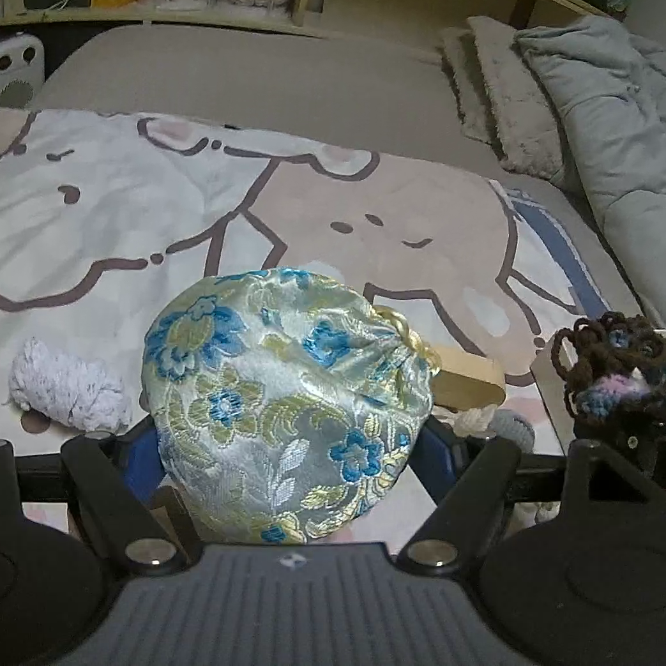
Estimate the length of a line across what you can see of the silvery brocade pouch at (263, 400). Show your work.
Actual span: about 8.1 cm
Edge pixels: (145, 338), (400, 472)
Span in the image = sqrt((400 - 145)^2 + (472 - 338)^2) = 288 px
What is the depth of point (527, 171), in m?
0.72
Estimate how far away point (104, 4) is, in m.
0.89
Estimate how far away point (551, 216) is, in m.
0.59
